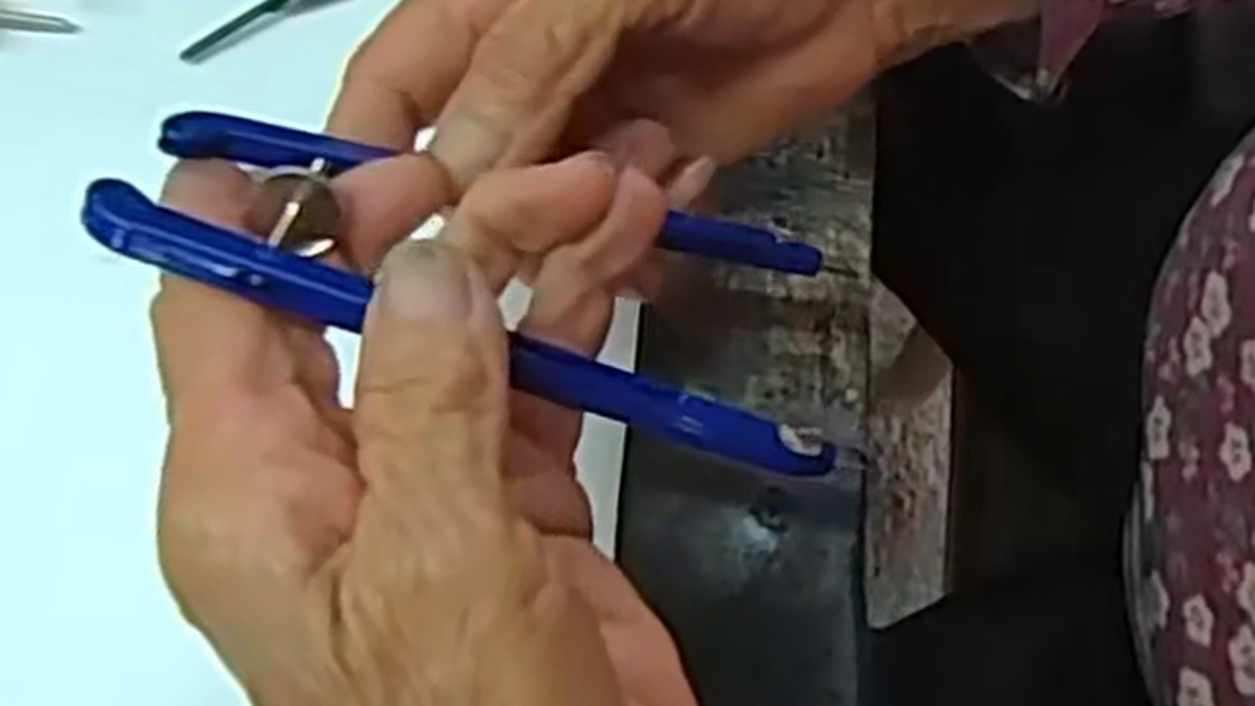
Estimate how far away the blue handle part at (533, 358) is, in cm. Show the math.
Edges: (81, 199), (827, 474)
Real size ≈ 12.4 cm
Apparent size = sqrt((827 - 81)^2 + (474 - 199)^2) = 795 px
Focal length ≈ 1370 px
Distance from the camera = focal length * real size / apparent size = 1370 * 12.4 / 795 = 21.4 cm
